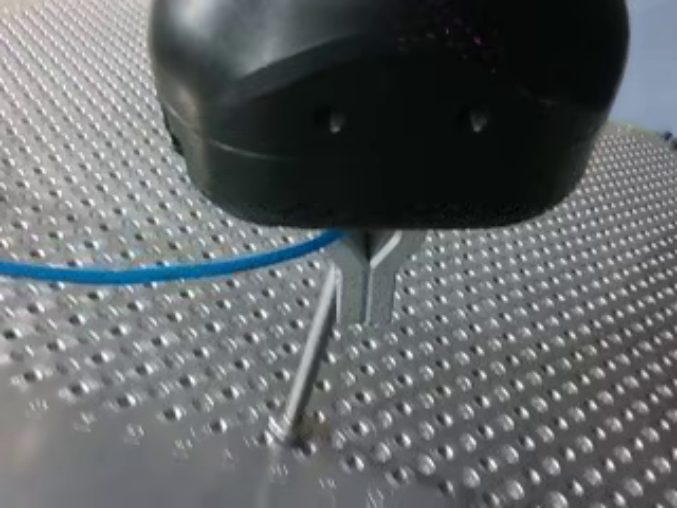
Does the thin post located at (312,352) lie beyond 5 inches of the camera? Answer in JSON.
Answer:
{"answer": true}
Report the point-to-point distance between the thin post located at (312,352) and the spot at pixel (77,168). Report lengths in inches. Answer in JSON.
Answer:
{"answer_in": 9.7}
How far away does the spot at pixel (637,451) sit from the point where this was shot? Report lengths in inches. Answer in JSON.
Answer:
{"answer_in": 12.6}
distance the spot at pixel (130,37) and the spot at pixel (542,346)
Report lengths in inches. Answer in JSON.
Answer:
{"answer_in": 19.8}
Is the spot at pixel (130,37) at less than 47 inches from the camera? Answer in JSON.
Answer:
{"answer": true}
